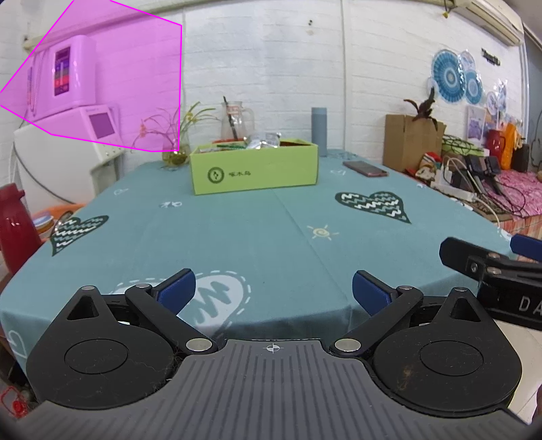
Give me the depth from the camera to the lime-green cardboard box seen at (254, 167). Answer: 53.8 centimeters
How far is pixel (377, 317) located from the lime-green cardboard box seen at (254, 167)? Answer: 49.0 centimeters
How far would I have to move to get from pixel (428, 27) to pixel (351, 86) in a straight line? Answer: 66.1 centimeters
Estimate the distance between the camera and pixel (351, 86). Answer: 98.3 centimeters
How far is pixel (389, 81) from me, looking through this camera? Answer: 99.6 centimeters
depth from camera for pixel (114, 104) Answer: 82.8 centimeters
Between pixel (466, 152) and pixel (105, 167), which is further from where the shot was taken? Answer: Pixel (466, 152)
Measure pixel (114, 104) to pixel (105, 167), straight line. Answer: 28.0 centimeters
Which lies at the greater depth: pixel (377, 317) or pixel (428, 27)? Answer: Pixel (428, 27)
